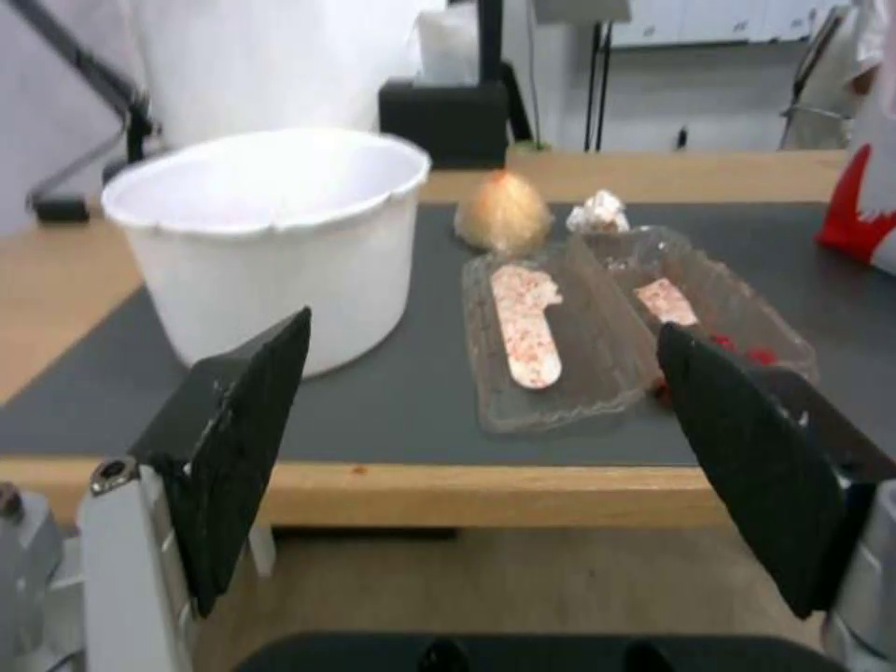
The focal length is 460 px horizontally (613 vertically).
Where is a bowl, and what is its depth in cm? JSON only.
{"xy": [271, 237], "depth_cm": 25.0}
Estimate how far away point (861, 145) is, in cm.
42.5
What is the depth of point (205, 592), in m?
0.077
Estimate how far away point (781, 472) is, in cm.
8.3
